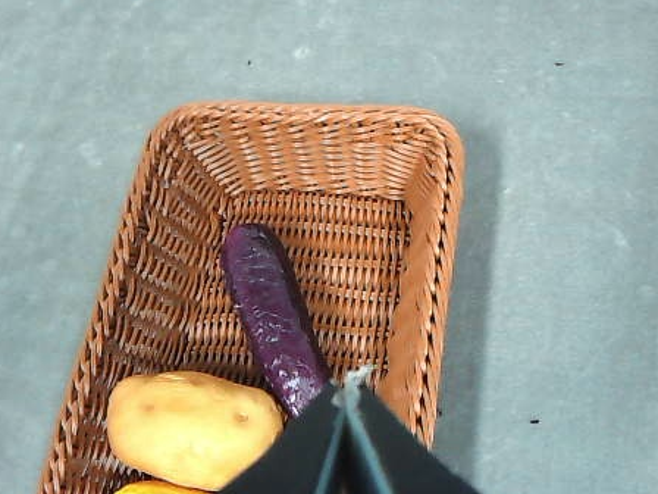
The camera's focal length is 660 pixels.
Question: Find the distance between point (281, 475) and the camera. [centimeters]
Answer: around 9.0 cm

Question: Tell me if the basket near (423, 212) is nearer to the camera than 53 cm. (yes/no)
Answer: yes

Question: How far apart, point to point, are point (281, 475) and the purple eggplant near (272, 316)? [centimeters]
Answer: around 27.5 cm

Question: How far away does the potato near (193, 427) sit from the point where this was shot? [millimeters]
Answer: around 326 mm

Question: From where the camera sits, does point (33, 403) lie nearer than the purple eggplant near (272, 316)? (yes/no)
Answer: no

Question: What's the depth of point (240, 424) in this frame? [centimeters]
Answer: around 33.1 cm

